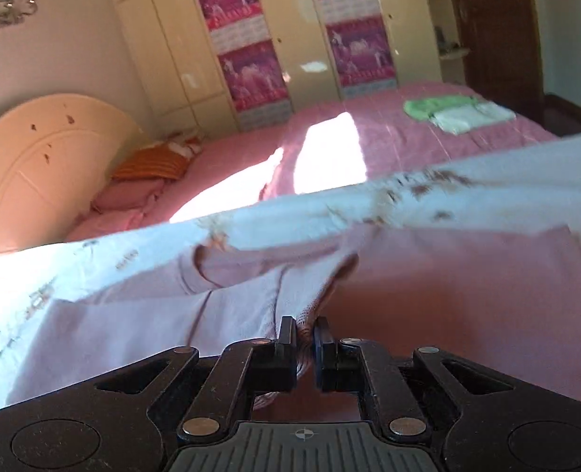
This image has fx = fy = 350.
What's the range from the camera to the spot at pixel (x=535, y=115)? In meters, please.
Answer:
2.250 m
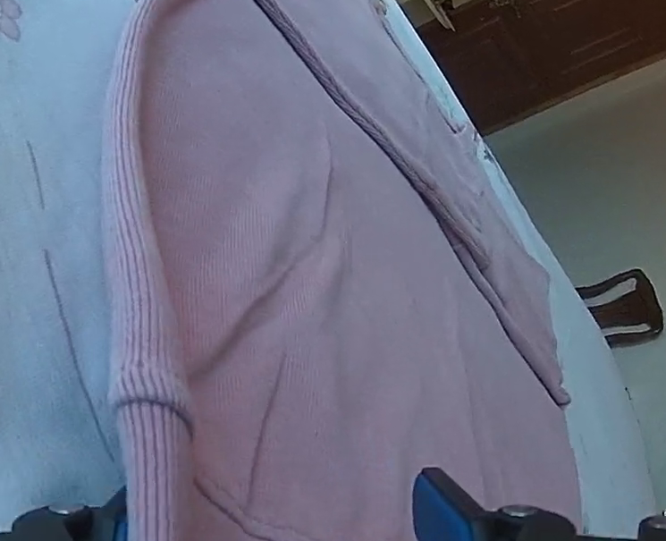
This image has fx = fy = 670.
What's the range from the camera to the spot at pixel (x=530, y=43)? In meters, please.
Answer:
3.363 m
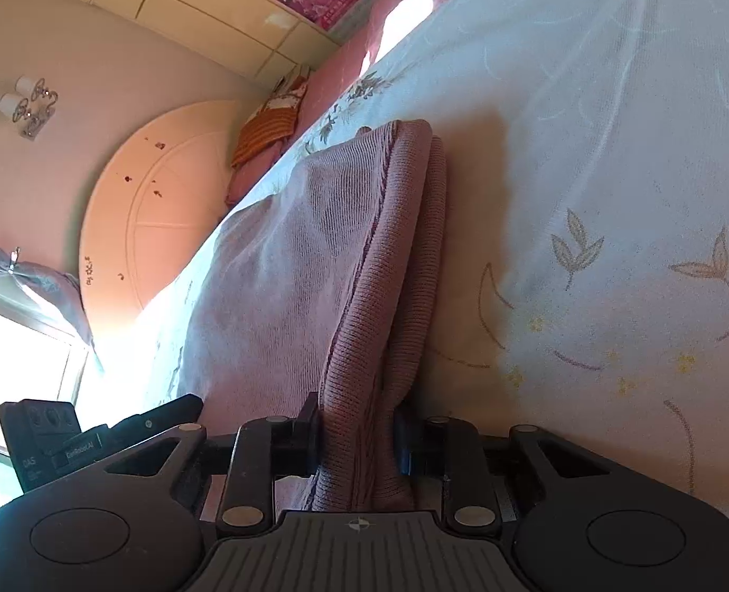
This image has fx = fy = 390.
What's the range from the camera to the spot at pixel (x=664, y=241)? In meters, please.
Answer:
0.085 m
